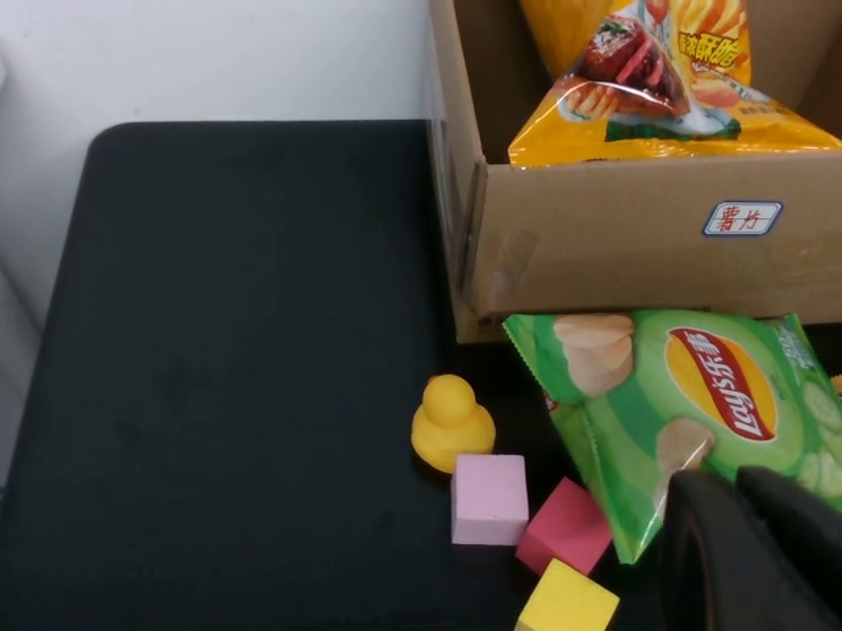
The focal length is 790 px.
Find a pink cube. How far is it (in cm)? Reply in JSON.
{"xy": [490, 483], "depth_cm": 41.1}
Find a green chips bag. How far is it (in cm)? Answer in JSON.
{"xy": [659, 393], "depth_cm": 38.2}
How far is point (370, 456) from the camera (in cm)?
45.0
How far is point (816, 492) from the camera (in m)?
0.369
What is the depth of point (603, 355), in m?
0.401
